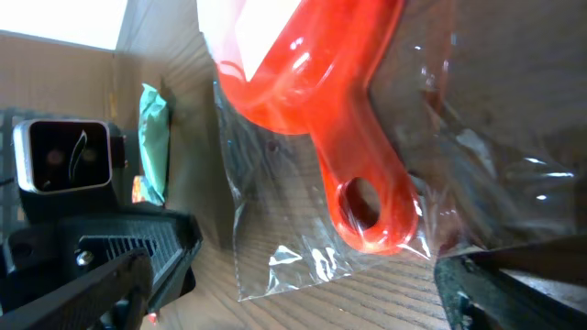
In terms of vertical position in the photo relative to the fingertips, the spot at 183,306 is further down.
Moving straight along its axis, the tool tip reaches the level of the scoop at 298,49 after 6 centimetres.
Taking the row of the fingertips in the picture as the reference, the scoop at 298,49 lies above it.
